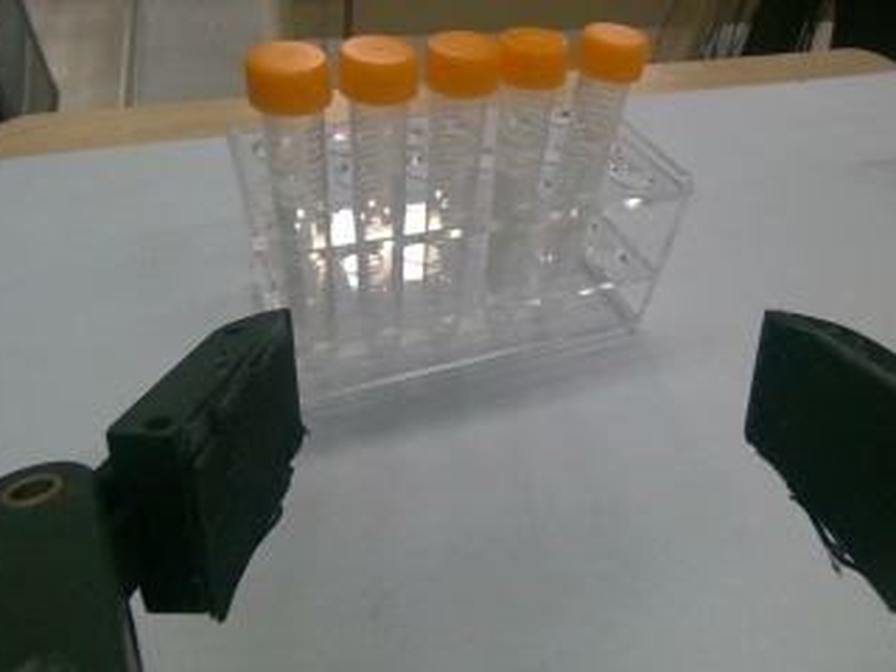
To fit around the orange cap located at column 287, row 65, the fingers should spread 2.0 cm.
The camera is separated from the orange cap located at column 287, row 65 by 14.6 cm.
